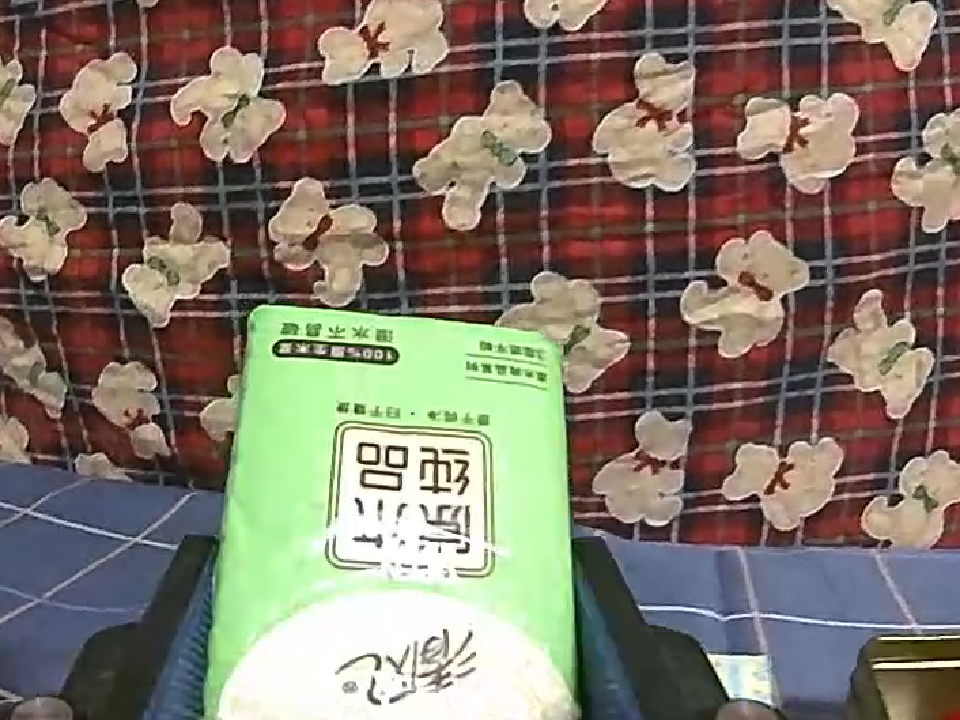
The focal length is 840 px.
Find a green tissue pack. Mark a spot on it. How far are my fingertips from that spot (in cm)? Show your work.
Where the fingertips would meet: at (395, 571), depth ≈ 12.9 cm
Green tissue pack: at (396, 568), depth ≈ 10.3 cm
Forward = object depth − fingertip depth = 10.3 − 12.9 = -2.6 cm
Right of the fingertips ≈ 0.0 cm
Down from the fingertips ≈ -0.8 cm
Straight-line distance = √(forward² + right² + down²) = √((-2.6)² + 0.0² + (-0.8)²) = 2.7 cm
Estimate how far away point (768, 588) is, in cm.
40.5
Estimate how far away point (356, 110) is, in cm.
46.8
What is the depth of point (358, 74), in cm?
46.4
